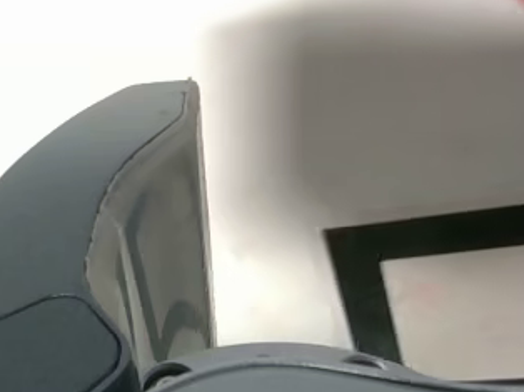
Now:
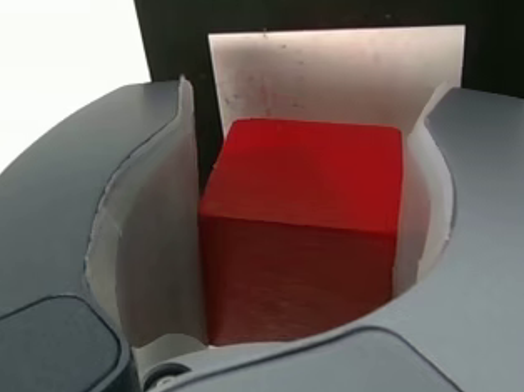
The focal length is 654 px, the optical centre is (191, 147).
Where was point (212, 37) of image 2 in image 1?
[382, 263]
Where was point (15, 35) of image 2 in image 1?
[233, 272]
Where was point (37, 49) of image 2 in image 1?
[249, 279]
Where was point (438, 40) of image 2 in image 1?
out of view
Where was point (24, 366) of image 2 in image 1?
on the gripper
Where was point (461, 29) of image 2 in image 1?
out of view
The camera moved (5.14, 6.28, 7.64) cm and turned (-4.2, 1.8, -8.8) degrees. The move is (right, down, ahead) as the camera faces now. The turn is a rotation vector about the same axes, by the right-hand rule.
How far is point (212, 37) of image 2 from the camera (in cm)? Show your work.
Match in image 1: (382, 263)
Lens distortion: small
Corrected for the turn = (382, 263) rotated by (4.2, -1.8, 8.8) degrees = (342, 239)
Disparity in y = 239 - 37 = 202 px
Pixels from centre = 239 - 147 = 92 px
Depth = (focal length * move down - pixels from centre * move ahead) / disparity = (654 * 6.28 - 92 * 7.64) / 202 = (4107.12 - 702.88) / 202 = 3404.24 / 202 = 16.9 cm
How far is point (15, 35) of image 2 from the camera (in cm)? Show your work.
Match in image 1: (233, 272)
Lens distortion: small
Corrected for the turn = (233, 272) rotated by (4.2, -1.8, 8.8) degrees = (196, 226)
Disparity in y = 226 - 35 = 191 px
Pixels from centre = 226 - 147 = 79 px
Depth = (focal length * move down - pixels from centre * move ahead) / disparity = (654 * 6.28 - 79 * 7.64) / 191 = (4107.12 - 603.56) / 191 = 3503.56 / 191 = 18.3 cm
